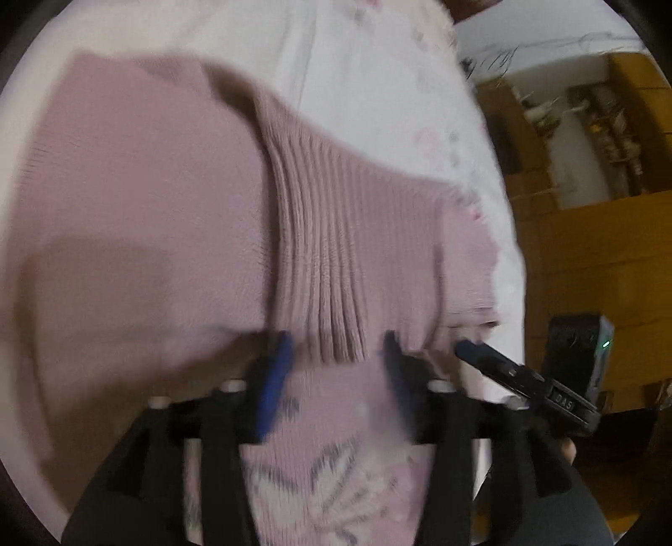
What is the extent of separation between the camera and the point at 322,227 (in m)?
0.153

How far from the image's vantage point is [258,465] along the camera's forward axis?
0.104m

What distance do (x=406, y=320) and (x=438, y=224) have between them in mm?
119

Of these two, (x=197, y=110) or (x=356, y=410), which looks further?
(x=356, y=410)

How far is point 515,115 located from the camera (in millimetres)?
1331

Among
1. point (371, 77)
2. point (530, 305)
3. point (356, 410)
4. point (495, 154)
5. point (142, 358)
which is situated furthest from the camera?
point (495, 154)

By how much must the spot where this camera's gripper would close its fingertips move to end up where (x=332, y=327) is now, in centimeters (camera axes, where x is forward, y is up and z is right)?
(2.0, 0.4, -0.3)

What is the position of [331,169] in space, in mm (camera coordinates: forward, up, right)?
(166, 72, -4)

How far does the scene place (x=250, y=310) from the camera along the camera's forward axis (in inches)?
4.67

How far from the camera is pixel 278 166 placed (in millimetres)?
137

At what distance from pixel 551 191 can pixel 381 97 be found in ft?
5.595

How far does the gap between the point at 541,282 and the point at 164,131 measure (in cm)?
179.6

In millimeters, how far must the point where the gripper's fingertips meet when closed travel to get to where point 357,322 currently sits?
34

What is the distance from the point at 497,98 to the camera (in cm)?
141.0

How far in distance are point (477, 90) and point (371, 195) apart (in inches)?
91.40

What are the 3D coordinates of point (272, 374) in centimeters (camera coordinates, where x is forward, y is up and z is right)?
(9.0, -3.7, -2.5)

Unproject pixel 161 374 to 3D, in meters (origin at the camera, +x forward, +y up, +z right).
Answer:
(0.084, -0.042, -0.075)

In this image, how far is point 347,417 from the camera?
14.5 centimetres

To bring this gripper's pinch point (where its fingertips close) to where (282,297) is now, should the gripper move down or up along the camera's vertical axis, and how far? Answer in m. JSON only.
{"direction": "up", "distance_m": 0.024}

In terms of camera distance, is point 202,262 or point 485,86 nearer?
point 202,262

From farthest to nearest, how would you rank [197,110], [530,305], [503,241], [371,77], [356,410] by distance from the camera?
[530,305]
[503,241]
[371,77]
[356,410]
[197,110]

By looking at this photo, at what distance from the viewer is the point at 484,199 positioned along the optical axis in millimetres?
407

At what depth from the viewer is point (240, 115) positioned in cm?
12.2

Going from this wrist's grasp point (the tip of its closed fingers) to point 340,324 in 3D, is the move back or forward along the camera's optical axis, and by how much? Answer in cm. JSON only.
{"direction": "forward", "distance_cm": 2.3}

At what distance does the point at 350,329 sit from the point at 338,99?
194 mm

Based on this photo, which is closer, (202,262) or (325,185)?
(202,262)

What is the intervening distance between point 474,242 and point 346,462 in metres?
0.304
